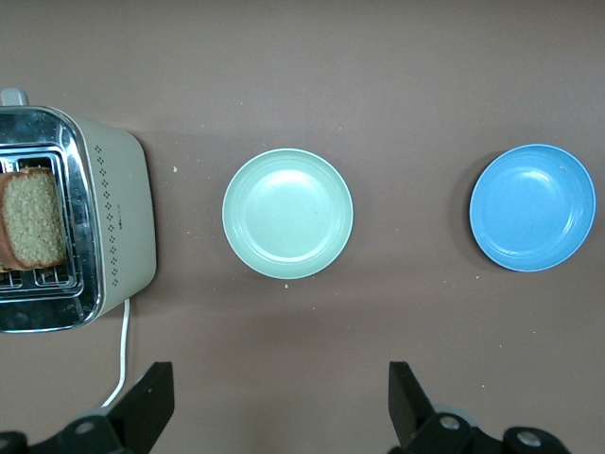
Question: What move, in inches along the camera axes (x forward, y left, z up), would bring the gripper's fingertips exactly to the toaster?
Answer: 9.7, 8.9, 5.6

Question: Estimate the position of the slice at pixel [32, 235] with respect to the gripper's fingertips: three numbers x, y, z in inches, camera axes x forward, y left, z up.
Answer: 8.4, 10.8, 2.2

